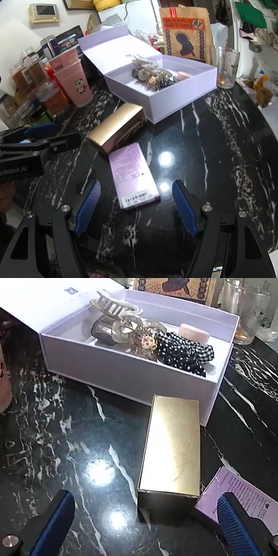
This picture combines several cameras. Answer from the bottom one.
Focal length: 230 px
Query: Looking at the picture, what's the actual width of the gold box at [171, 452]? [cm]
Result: Close to 4.3 cm.
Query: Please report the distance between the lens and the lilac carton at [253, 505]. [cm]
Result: About 17.5 cm.
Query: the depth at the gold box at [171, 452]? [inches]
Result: Around 6.9 in.
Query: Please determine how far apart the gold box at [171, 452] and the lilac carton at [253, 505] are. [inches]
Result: About 3.4 in, straight-line.
